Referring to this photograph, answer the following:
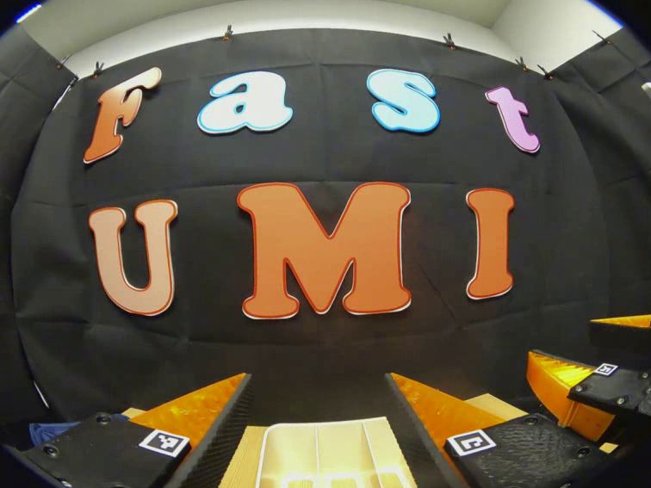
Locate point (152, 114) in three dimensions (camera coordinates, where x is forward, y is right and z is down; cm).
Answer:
(55.9, -46.1, -40.5)

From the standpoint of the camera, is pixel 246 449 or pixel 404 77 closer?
pixel 246 449

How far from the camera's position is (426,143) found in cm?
60.7

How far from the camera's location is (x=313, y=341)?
58.2cm

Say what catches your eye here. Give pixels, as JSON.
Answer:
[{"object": "white bookshelf", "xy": [330, 475]}]

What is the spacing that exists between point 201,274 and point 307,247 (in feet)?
0.800

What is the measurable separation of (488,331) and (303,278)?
1.753 ft

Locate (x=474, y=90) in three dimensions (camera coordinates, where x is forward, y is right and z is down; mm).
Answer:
(638, 465, -541)

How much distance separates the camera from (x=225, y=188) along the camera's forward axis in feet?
1.847

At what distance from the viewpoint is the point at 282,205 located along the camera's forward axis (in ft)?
1.848

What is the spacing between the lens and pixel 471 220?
24.29 inches

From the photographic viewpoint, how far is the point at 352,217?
57.5 centimetres

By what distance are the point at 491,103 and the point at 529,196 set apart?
34.8cm

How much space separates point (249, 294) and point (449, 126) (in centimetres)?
68.8

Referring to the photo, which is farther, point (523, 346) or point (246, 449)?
point (523, 346)

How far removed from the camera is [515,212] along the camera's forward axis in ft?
2.089

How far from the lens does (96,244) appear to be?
1.793ft
